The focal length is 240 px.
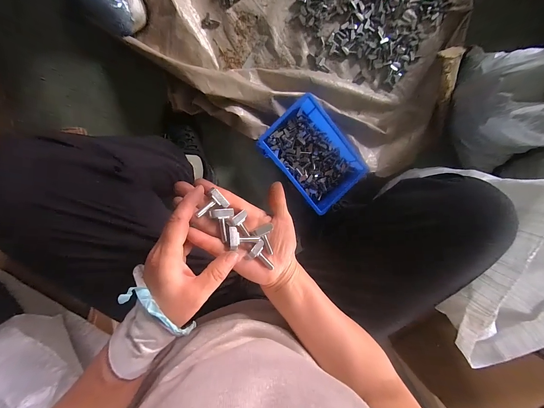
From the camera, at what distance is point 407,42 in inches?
25.39

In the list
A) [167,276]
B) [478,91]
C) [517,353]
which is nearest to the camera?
[167,276]

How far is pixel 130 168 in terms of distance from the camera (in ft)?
1.09

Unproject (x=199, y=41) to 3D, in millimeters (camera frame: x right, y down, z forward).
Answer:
(-182, -407, 596)

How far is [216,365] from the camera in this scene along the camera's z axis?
0.712 ft

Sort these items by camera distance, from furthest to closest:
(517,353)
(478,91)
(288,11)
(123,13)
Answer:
(288,11), (478,91), (123,13), (517,353)

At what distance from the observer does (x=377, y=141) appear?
673 mm

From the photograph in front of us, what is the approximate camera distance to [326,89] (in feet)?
2.07

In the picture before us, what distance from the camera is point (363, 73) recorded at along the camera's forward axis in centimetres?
65.0

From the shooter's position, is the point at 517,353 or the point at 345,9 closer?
the point at 517,353

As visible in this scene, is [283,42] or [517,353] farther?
[283,42]

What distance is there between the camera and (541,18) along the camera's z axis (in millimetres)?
693

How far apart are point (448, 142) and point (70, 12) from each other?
98.3 centimetres

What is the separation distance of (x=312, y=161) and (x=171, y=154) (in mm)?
342

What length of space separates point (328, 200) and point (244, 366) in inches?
19.23

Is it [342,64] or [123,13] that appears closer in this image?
[123,13]

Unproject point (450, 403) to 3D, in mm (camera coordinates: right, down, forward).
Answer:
(402, 449, 537)

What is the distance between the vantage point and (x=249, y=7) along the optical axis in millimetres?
608

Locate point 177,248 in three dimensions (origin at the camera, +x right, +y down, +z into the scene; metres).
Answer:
(-0.087, 0.041, 0.219)

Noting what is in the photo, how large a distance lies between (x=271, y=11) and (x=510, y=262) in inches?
28.13

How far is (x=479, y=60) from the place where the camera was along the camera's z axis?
63.7 centimetres

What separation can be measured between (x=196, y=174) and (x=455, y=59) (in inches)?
26.03

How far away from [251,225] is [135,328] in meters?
0.14
